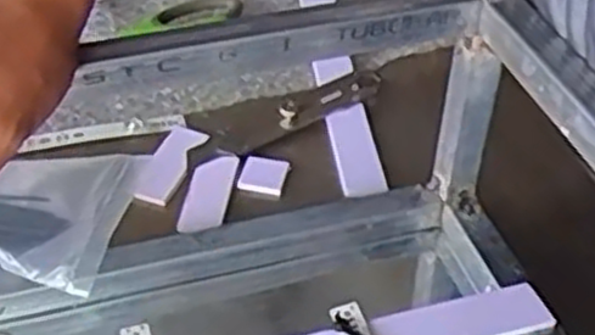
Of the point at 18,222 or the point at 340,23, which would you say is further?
the point at 18,222

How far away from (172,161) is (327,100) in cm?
12.0

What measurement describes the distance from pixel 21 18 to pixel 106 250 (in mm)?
163

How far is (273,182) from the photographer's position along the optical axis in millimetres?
566

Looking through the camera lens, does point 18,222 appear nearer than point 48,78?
No

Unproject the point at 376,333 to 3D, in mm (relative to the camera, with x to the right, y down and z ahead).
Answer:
(40, 83, 447)

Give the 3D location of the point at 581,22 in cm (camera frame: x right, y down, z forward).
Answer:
(12.1, -6.2, 38.7)

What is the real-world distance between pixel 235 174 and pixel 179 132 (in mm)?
55

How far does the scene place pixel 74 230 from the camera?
0.491 m

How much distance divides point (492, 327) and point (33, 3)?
27.2 centimetres

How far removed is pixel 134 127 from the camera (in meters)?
0.604

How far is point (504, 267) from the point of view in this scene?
48.9cm

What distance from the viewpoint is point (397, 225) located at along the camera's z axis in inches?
20.92

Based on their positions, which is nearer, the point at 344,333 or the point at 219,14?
the point at 344,333

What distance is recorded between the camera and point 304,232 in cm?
51.6

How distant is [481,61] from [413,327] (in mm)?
140

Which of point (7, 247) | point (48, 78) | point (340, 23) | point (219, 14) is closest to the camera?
point (48, 78)

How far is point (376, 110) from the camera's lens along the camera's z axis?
0.625m

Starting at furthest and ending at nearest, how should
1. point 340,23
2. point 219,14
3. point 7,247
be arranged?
1. point 219,14
2. point 7,247
3. point 340,23

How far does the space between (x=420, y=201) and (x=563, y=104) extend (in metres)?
0.155

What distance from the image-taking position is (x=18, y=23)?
1.156 feet

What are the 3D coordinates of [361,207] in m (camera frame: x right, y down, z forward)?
(0.038, 0.024, 0.525)

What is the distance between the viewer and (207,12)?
70.1cm
